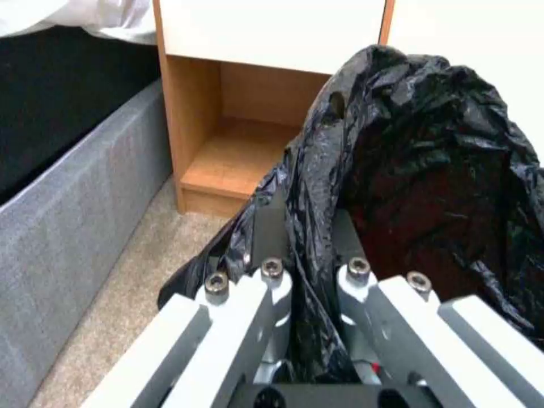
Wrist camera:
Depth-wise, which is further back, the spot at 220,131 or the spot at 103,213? The spot at 220,131
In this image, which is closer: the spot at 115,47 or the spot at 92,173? The spot at 92,173
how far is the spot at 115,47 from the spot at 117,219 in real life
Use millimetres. 249 millimeters
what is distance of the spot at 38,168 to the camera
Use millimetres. 400 millimeters
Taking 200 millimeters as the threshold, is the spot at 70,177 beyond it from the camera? Yes
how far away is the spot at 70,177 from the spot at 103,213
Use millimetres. 80 millimeters
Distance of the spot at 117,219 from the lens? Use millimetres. 526 millimeters
